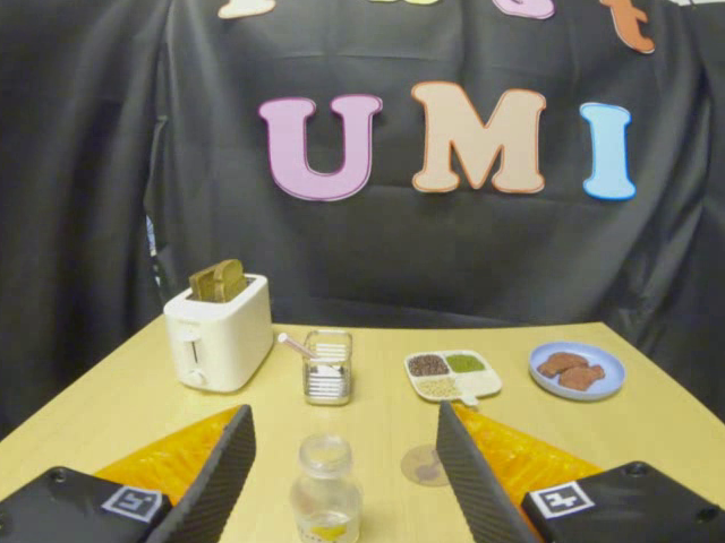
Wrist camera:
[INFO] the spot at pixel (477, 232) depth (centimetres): 90
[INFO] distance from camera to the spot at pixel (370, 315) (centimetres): 97
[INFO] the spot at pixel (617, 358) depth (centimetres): 64
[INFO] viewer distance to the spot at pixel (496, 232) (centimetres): 90
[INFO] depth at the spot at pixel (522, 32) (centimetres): 75
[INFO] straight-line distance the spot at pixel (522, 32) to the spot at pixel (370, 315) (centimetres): 102
